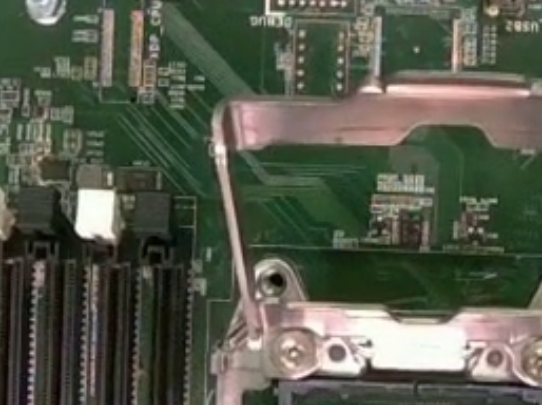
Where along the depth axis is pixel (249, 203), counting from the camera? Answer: approximately 16.4 centimetres
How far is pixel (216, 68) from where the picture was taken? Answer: approximately 16.5 centimetres
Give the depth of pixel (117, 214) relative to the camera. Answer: approximately 15.0 centimetres
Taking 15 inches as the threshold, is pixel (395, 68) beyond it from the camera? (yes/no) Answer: no
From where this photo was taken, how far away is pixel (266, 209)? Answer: approximately 16.3 centimetres
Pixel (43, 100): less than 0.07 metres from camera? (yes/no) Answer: no
